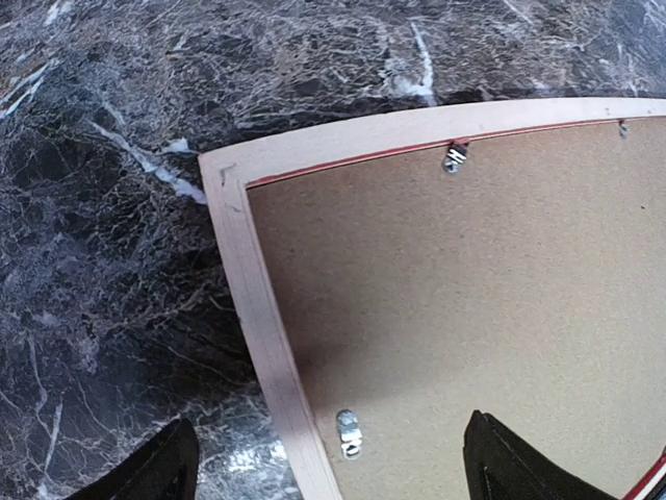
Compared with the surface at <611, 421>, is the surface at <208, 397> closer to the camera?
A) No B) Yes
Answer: B)
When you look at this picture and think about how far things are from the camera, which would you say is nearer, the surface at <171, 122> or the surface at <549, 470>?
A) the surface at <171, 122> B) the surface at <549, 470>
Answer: B)
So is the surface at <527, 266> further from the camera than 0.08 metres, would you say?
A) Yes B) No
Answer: A)
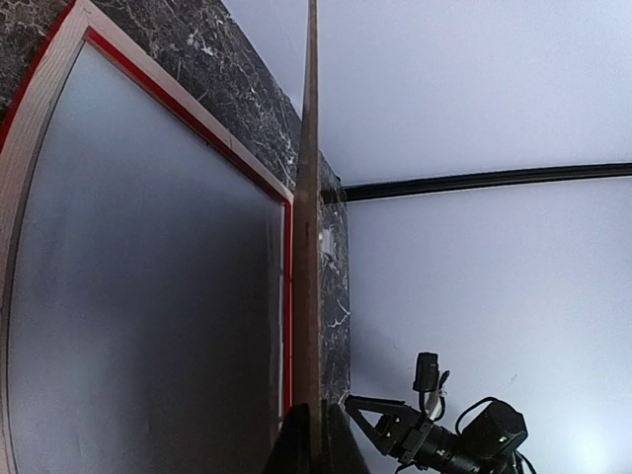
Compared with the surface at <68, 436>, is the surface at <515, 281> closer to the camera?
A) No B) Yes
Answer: A)
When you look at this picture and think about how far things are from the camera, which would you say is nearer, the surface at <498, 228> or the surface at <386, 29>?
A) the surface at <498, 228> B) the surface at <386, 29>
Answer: B)
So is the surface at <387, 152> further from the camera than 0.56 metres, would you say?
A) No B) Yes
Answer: B)
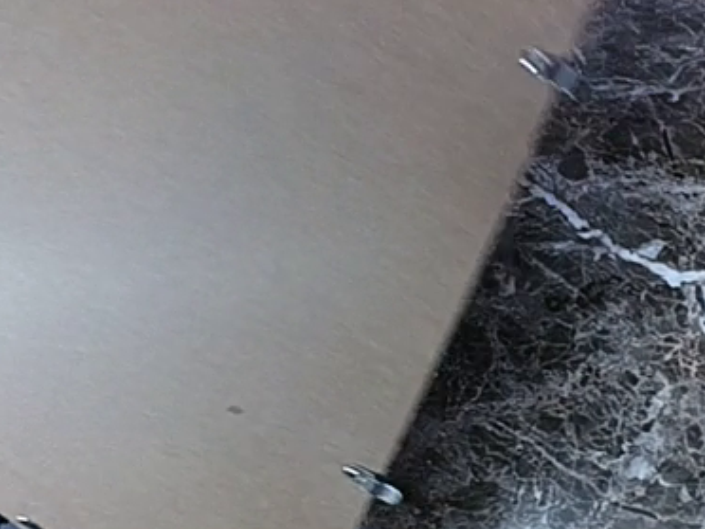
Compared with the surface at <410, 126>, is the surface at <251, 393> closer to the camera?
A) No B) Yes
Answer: A)
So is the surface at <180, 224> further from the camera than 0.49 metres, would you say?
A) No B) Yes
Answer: A)
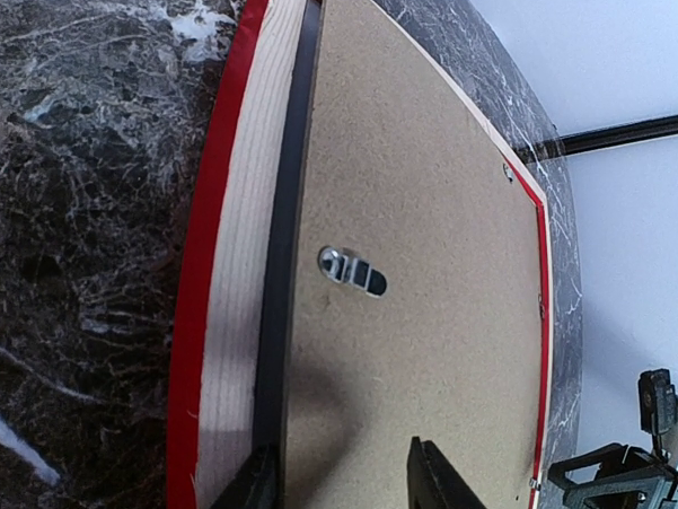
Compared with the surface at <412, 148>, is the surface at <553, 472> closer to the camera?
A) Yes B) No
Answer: B)
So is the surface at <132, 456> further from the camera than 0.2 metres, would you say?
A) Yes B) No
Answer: B)
